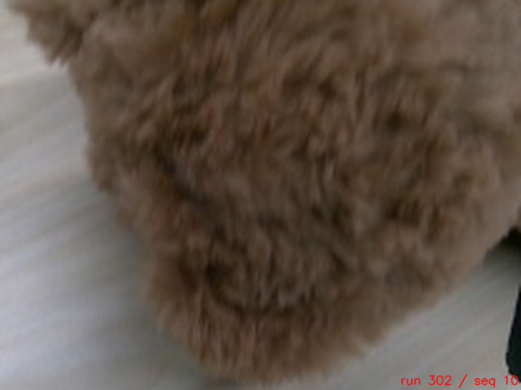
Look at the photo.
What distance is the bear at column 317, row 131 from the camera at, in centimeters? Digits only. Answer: 11.0
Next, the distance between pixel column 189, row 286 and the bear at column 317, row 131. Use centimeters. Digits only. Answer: 4.6
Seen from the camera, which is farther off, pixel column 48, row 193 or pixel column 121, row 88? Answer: pixel column 48, row 193
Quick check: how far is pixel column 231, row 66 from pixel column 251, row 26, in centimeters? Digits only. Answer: 0.8
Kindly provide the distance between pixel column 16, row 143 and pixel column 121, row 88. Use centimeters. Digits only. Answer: 11.3
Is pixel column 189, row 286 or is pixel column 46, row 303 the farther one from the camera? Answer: pixel column 46, row 303
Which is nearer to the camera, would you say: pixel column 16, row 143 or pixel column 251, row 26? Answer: pixel column 251, row 26
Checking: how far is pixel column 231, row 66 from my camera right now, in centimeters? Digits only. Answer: 11.1
